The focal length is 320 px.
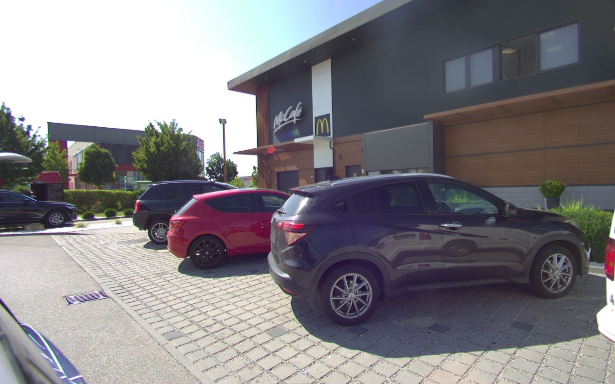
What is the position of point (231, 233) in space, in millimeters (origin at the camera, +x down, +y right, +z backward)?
(777, -1324, -5962)

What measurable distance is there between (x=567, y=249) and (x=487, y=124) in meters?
10.6

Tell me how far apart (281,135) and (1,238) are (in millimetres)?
15579

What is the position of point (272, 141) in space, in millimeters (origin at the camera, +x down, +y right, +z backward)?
(-3501, -2190, -23236)

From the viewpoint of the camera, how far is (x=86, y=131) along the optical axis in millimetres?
52339

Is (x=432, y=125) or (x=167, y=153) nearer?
(x=432, y=125)

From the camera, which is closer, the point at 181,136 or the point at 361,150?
the point at 361,150

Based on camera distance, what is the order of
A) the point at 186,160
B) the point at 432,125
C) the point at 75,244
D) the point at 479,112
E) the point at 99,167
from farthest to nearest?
the point at 99,167 → the point at 186,160 → the point at 432,125 → the point at 479,112 → the point at 75,244

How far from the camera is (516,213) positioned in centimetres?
361

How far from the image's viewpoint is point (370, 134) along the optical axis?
1564cm

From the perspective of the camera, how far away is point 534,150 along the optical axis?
11.8 metres

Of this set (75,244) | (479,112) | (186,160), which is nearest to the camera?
(75,244)

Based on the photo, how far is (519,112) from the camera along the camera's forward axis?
12064mm

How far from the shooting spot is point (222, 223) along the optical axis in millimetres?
5935

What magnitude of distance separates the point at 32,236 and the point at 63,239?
61.8 inches

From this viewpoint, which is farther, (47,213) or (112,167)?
(112,167)

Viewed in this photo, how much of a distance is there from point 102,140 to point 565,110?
60.9 metres

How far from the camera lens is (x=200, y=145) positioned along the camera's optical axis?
6848 cm

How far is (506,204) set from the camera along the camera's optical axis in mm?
3718

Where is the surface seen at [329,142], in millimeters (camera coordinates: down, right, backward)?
(-2840, 1576, -19172)

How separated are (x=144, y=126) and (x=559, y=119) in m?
25.0

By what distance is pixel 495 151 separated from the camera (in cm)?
1268

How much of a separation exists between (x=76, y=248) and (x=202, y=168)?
680 inches
